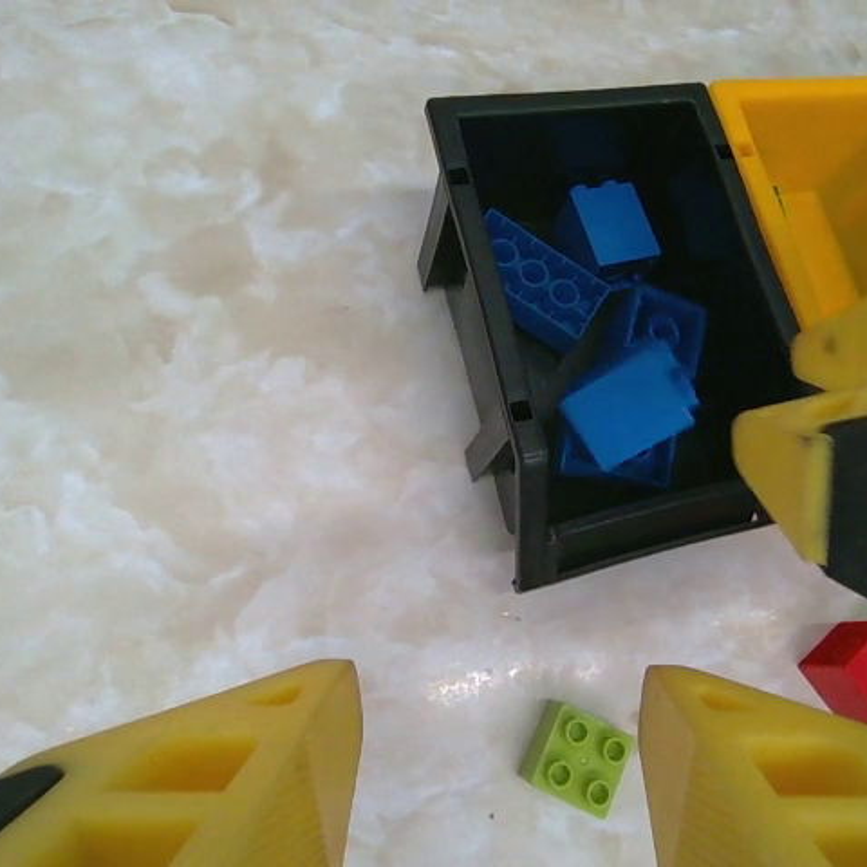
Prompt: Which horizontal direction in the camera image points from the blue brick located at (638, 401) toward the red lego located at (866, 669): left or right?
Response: right

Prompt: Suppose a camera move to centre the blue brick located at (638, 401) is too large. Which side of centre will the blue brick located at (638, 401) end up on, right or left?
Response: left

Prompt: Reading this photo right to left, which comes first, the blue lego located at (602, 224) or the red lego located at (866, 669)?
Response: the red lego

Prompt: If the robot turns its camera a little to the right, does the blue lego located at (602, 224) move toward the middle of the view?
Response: yes

